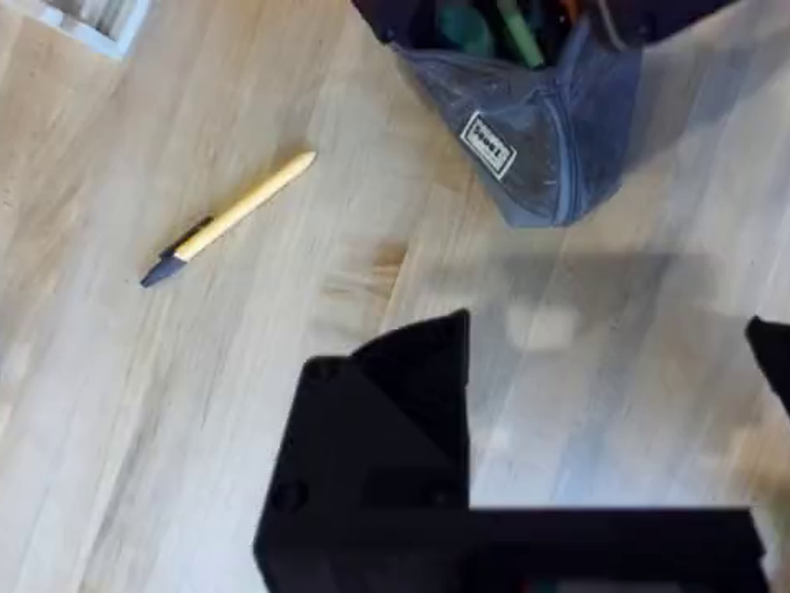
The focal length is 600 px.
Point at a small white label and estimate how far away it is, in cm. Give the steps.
Location: (494, 150)
Edges: (468, 126), (509, 166)
Size in pixels = √((509 - 468)² + (166 - 126)²) = 57 px
True size ≈ 3.4 cm
Distance from the camera = focal length · true size / size in pixels = 600 · 3.4 / 57 = 35.8 cm
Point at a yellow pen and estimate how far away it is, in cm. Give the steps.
Location: (216, 224)
Edges: (142, 283), (309, 151)
Size in pixels = √((309 - 142)² + (283 - 151)²) = 213 px
True size ≈ 14.5 cm
Distance from the camera = focal length · true size / size in pixels = 600 · 14.5 / 213 = 40.8 cm
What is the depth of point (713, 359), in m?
0.36
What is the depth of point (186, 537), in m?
0.40
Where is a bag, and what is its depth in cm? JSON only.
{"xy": [537, 122], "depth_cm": 29.5}
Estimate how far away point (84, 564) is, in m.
0.41
